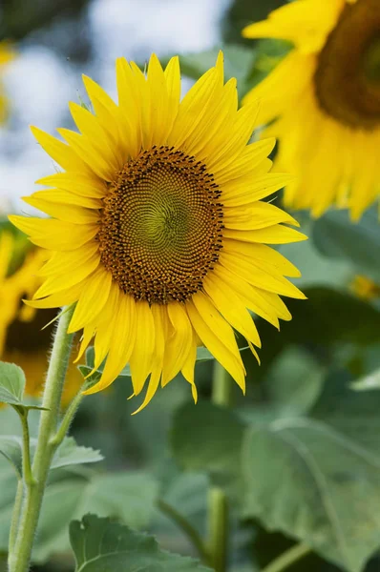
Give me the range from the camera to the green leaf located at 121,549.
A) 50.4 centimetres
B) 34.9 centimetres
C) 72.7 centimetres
C)
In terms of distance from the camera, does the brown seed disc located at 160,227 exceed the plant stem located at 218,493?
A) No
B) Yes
A)
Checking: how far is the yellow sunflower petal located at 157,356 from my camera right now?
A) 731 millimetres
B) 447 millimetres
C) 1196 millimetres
A)
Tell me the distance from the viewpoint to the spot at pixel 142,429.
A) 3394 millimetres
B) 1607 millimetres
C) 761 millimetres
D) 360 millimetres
B)
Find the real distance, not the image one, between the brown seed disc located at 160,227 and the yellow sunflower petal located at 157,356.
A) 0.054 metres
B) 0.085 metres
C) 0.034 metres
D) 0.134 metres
B)
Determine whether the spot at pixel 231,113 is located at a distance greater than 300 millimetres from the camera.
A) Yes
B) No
A)
